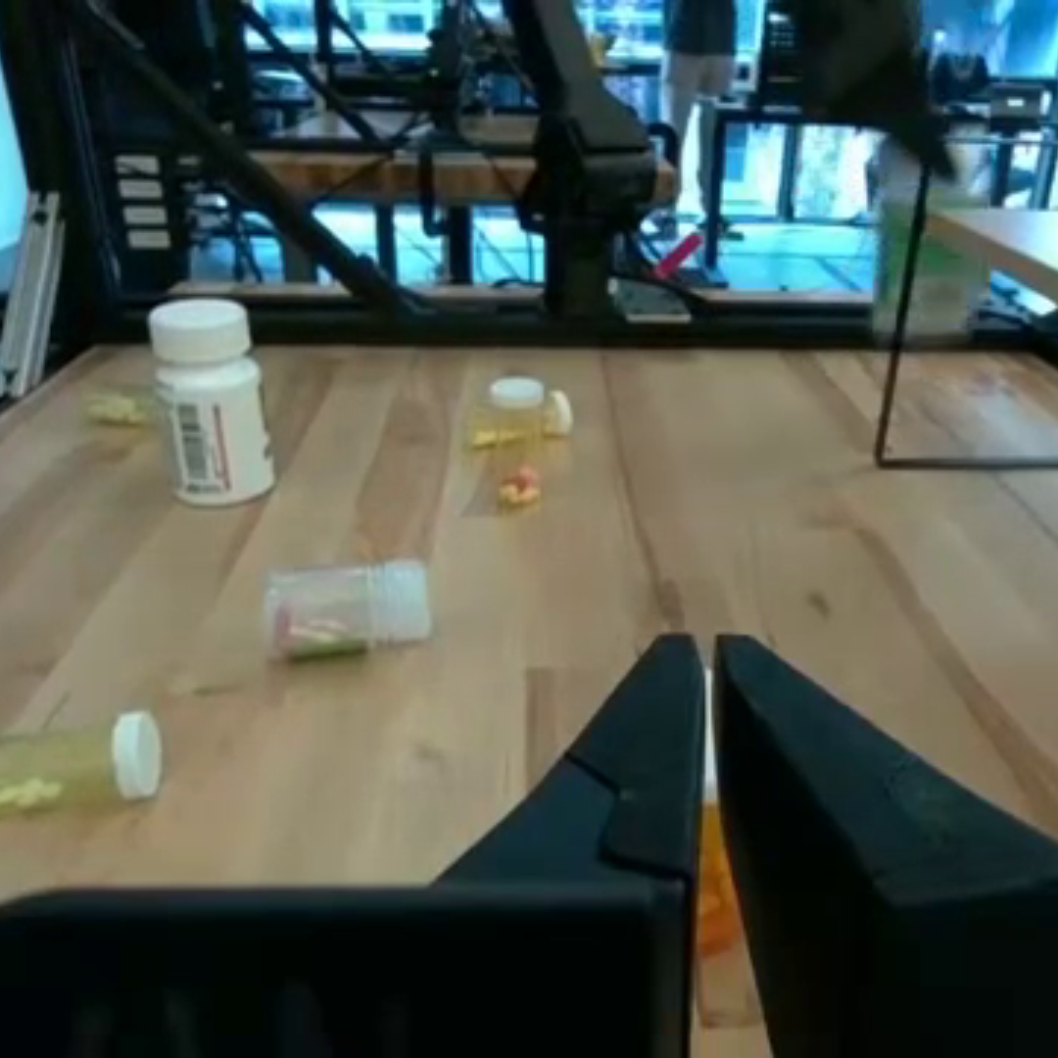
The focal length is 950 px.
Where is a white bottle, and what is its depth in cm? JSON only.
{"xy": [216, 436], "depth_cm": 46.6}
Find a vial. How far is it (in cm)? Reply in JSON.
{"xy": [86, 765], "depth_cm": 29.1}
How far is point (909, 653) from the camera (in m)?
0.389
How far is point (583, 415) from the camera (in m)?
0.612
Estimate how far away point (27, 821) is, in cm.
29.1
